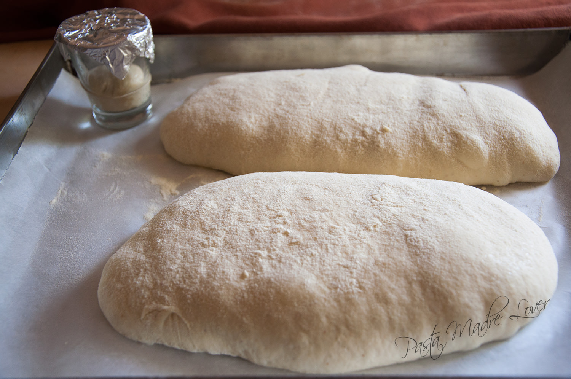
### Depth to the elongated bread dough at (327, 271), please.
about 31.3 cm

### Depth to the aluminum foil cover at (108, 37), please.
about 43.0 cm

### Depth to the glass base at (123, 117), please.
about 47.1 cm

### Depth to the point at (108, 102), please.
about 45.7 cm

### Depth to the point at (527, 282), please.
about 31.2 cm

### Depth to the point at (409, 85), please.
about 43.7 cm

